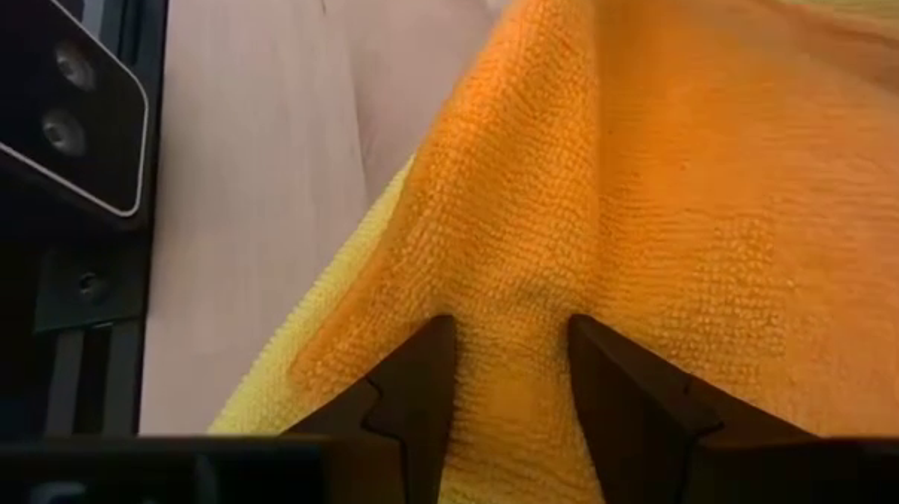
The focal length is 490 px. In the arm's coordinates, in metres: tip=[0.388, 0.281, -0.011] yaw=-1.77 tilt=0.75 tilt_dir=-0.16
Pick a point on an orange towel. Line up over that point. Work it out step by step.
Orange towel: pixel (511, 315)
Spot straight below the gripper: (519, 332)
Offset right in the image ≈ -0.003 m
Offset up in the image ≈ 0.003 m
Image right, in the arm's axes = (cos(yaw), sin(yaw)) = (cos(-1.77), sin(-1.77)) = (-0.198, -0.980)
Image up, in the arm's axes = (-sin(yaw), cos(yaw)) = (0.980, -0.198)
Move = offset right × image right + offset up × image up = -0.003 × (-0.198, -0.980) + 0.003 × (0.980, -0.198) = (0.004, 0.002) m
Goal = tip + move = (0.388, 0.281) + (0.004, 0.002) = (0.392, 0.283) m
Distance to move = √(0.004² + 0.002²) = 0.004 m
Lined up already (within 0.02 m)? 0.004 < 0.02, so yes
